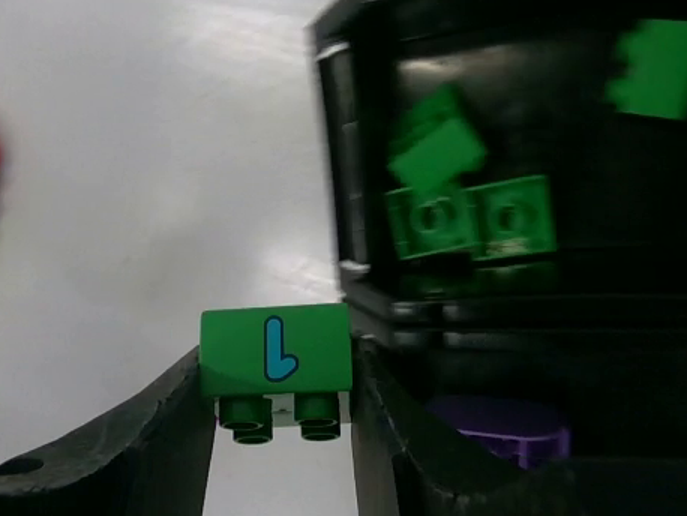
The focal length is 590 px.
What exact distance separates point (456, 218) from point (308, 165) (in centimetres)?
8.6

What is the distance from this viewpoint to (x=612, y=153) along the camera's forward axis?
0.254 m

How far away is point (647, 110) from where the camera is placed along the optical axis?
0.225 metres

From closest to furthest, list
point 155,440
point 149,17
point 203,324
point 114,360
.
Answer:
point 155,440 < point 203,324 < point 149,17 < point 114,360

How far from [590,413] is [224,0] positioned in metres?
0.267

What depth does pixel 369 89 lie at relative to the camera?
0.249 meters

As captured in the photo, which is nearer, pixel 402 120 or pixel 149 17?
pixel 402 120

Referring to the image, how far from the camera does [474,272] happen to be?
0.249 meters

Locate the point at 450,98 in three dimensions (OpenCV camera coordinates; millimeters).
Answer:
(46, -69, 262)

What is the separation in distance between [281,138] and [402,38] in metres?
0.079

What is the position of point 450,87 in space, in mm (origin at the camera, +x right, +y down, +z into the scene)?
(47, -75, 268)

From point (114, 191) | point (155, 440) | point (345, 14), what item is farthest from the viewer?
point (114, 191)

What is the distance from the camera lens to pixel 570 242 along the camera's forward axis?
26.4cm

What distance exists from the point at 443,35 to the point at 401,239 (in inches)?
3.54

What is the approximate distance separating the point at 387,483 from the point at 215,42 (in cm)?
27.5

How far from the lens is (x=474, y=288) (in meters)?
0.224

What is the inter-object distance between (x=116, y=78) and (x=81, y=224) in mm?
91

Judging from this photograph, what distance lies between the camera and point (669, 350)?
0.188 meters

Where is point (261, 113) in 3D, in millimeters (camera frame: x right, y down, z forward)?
(-42, -74, 302)

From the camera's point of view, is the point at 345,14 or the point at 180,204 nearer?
the point at 345,14

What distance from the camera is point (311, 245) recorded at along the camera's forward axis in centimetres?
30.8

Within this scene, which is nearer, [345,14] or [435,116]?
[345,14]

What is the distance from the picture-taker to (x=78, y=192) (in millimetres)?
349
